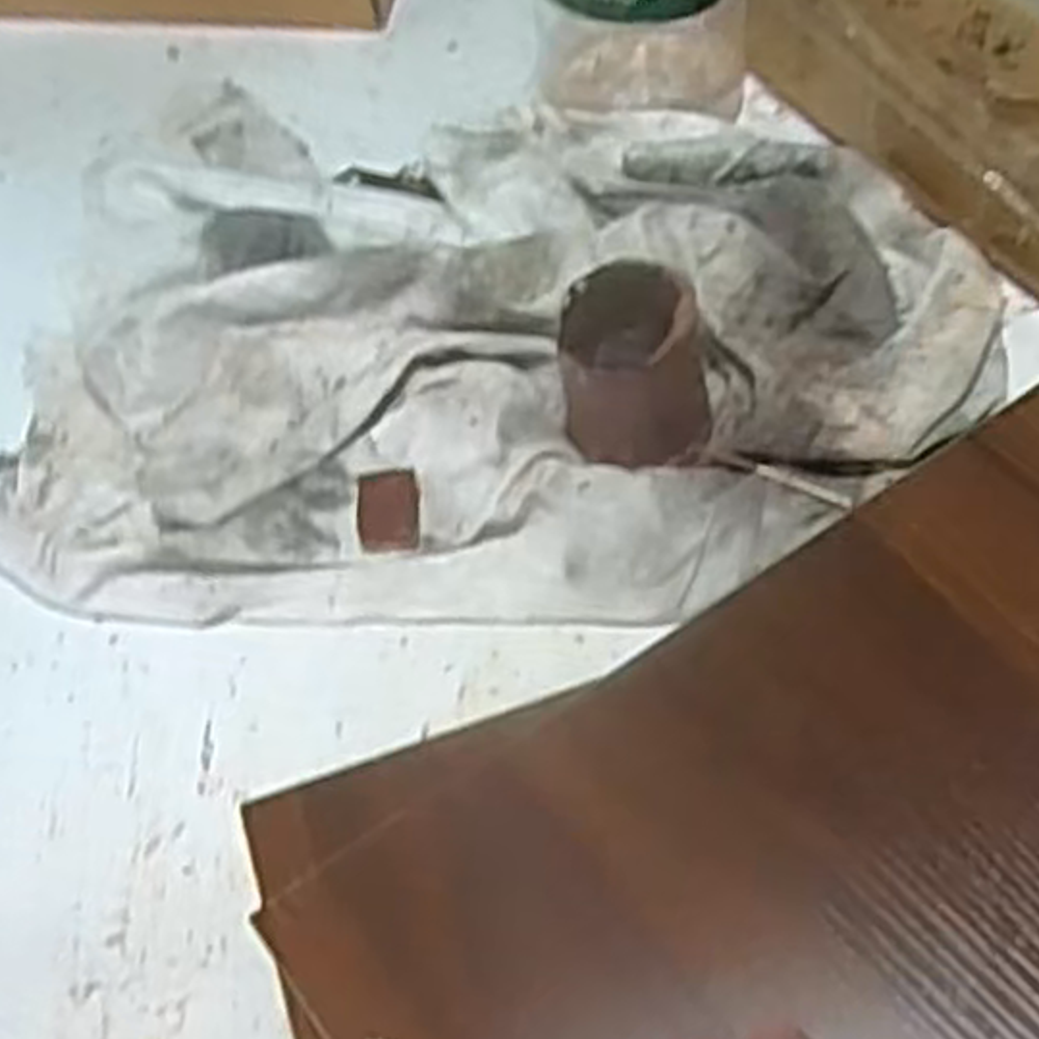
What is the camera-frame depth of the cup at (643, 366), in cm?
55.9
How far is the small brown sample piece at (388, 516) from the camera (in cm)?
58.4
